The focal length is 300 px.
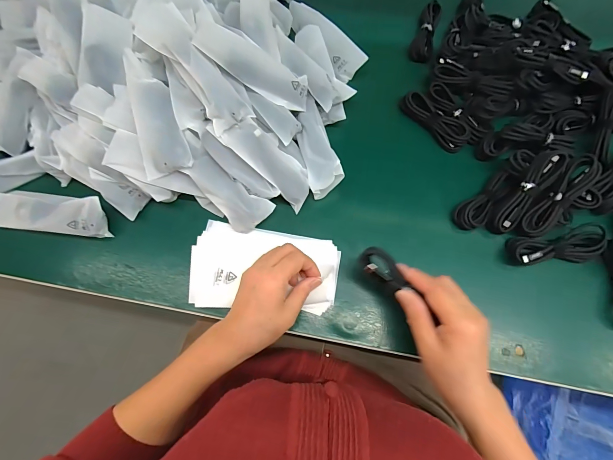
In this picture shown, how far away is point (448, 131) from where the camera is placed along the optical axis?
41.9 cm

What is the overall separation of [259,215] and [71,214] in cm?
23.0

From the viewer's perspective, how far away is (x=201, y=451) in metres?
0.196

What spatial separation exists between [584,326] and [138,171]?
0.575m

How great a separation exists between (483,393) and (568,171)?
0.281m

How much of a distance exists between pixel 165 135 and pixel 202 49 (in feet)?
0.347

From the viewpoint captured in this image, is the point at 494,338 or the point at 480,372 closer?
the point at 480,372

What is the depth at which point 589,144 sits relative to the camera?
41.1cm

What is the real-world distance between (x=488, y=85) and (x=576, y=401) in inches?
45.57

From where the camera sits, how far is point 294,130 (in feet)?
1.311

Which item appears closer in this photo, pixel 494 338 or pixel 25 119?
pixel 494 338

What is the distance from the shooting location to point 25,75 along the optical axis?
352 mm

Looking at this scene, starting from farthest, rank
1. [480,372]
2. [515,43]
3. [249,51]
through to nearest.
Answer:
[515,43] > [249,51] > [480,372]

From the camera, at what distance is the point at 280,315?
0.997ft

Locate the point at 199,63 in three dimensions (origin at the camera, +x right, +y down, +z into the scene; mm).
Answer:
(-119, -186, 334)

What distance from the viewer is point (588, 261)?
1.243ft

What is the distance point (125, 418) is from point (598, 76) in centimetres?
70.7

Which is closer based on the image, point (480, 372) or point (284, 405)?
point (284, 405)

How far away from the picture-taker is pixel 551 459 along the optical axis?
0.754 m

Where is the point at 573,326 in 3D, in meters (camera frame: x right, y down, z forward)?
(0.329, 0.119, 0.369)

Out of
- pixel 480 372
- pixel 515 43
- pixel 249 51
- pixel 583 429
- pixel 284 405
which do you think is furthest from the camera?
pixel 583 429

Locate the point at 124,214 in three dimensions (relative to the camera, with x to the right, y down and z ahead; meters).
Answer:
(-0.231, -0.020, 0.381)

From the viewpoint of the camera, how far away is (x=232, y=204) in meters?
0.374
